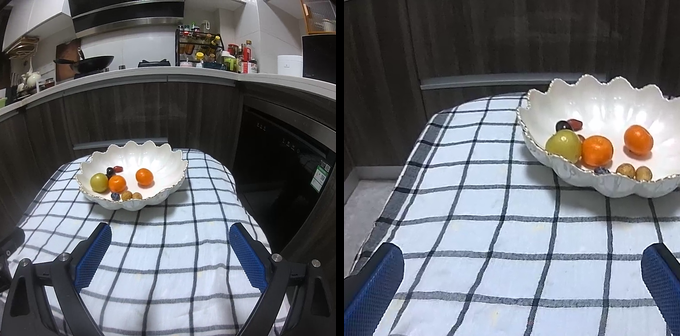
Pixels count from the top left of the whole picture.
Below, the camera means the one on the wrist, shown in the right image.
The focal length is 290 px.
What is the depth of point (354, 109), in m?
0.91
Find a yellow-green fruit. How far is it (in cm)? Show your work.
Location: (564, 144)
Opposite edges: (550, 137), (581, 150)
Size in the image = sqrt((581 - 550)**2 + (150 - 137)**2) = 34 px
True size ~ 4.4 cm
Depth = focal length * true size / size in the image = 290 * 4.4 / 34 = 37.5 cm
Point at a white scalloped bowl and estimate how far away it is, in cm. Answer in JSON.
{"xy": [667, 121], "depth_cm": 43.4}
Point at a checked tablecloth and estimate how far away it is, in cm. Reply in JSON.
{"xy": [526, 267], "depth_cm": 27.0}
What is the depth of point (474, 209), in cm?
33.7
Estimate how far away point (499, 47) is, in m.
0.79
